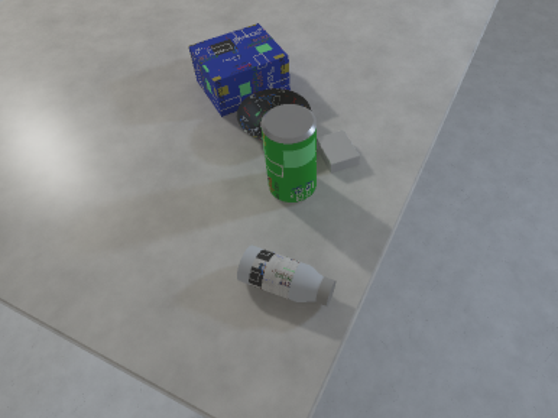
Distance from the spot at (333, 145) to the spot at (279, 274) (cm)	23 centimeters
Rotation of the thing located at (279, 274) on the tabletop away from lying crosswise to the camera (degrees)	24 degrees
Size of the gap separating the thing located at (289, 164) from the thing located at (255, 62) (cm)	14 centimeters
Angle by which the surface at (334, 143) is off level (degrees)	0 degrees
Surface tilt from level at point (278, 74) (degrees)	90 degrees
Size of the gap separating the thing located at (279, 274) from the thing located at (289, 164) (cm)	9 centimeters
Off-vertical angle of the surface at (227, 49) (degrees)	90 degrees
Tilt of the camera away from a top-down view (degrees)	36 degrees
